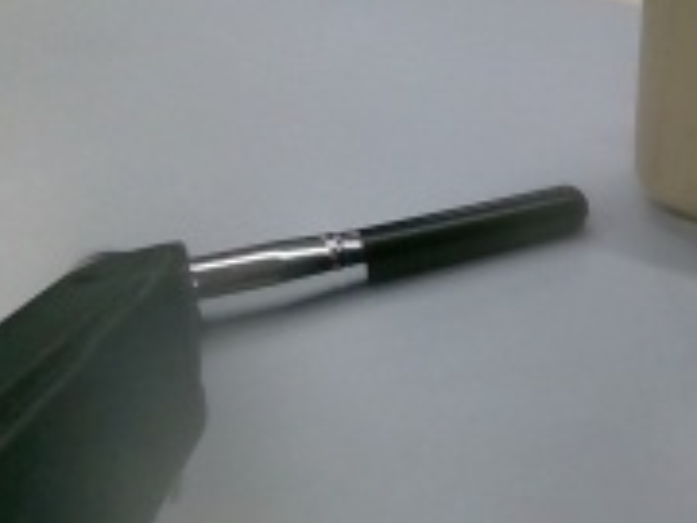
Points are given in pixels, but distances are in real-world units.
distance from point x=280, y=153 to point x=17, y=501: 29.2 cm
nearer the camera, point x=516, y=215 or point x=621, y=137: Point x=516, y=215
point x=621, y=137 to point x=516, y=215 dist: 8.8 cm
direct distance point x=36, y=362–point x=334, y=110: 31.6 cm
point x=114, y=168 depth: 35.8 cm
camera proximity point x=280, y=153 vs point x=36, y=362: Point x=36, y=362
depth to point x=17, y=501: 6.8 cm
